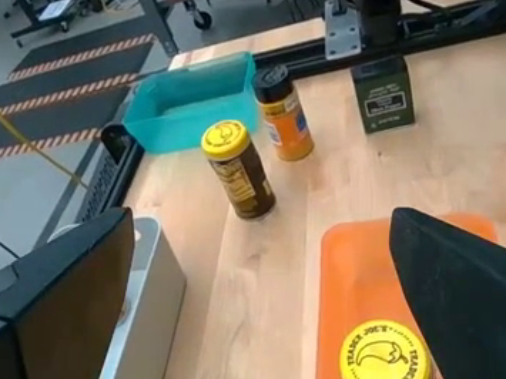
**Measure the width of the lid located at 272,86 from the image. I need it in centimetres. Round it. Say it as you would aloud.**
Four centimetres.

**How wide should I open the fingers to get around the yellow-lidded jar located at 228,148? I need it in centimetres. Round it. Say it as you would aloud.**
Five centimetres.

